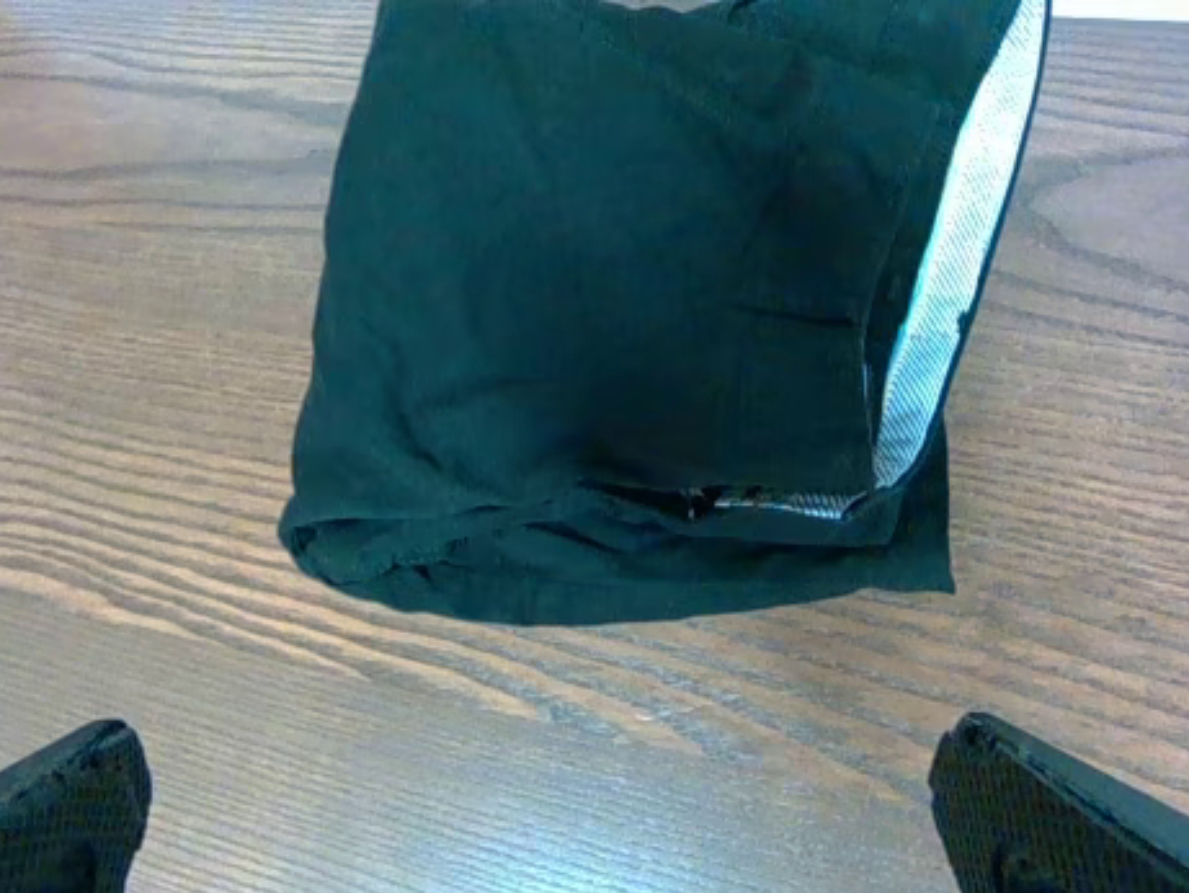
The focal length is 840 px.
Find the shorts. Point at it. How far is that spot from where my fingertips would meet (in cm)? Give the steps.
Where the fingertips would meet: at (535, 763), depth ≈ 9.5 cm
Shorts: at (589, 285), depth ≈ 31.5 cm
Ahead = object depth - fingertip depth = 31.5 - 9.5 = 22.0 cm
Right of the fingertips ≈ 1.8 cm
Down from the fingertips ≈ -10.2 cm
Total distance = √(ahead² + right² + down²) = √(22.0² + 1.8² + (-10.2)²) = 24.3 cm
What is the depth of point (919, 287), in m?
0.310
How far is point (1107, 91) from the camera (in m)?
0.367
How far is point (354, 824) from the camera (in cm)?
32.5
